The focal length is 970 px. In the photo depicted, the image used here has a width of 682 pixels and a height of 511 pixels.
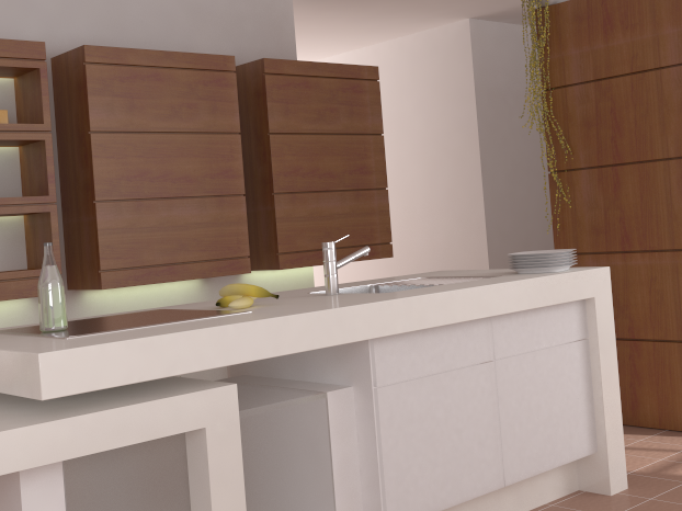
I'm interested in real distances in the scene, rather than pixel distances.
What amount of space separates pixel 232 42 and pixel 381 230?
4.77 feet

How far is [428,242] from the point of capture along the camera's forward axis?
7.70 metres

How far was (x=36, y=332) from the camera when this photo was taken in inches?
99.8

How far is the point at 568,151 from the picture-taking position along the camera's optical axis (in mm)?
4610

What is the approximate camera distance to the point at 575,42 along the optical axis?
4.53 meters

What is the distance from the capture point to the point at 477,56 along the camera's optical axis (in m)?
7.25

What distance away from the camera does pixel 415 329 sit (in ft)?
9.27

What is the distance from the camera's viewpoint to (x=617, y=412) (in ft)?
11.5

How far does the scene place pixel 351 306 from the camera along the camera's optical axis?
2666 mm

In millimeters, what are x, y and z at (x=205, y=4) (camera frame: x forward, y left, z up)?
(5638, 793, 1467)

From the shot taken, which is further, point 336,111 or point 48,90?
point 336,111

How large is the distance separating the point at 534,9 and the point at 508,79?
114 inches

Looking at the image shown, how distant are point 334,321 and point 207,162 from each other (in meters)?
2.73

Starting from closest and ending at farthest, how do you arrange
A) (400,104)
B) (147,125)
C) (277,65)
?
1. (147,125)
2. (277,65)
3. (400,104)

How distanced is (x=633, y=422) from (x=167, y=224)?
2.47 meters

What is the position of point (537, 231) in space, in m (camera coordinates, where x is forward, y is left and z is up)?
(7.66, -1.55, 0.19)

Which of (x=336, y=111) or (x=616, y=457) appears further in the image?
(x=336, y=111)

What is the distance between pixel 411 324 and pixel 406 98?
515cm

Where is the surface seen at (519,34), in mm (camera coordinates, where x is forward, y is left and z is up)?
(7594, -1408, 1745)

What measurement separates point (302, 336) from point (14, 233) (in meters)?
2.71

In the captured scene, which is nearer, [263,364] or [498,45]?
[263,364]

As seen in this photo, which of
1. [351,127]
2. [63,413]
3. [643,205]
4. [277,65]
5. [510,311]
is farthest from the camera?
[351,127]

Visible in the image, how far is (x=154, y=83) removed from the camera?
4.97 m
